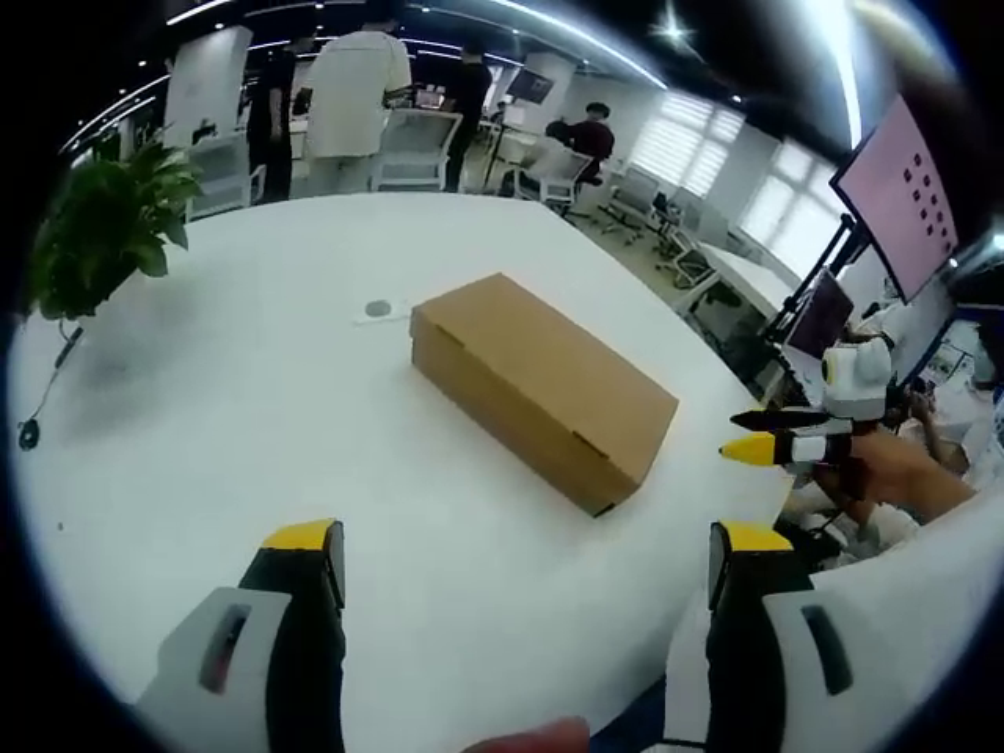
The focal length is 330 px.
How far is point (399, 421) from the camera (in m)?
0.345
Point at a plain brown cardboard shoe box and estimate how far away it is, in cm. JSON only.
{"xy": [556, 396], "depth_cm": 31.4}
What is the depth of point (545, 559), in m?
0.290
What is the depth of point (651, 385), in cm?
37.4
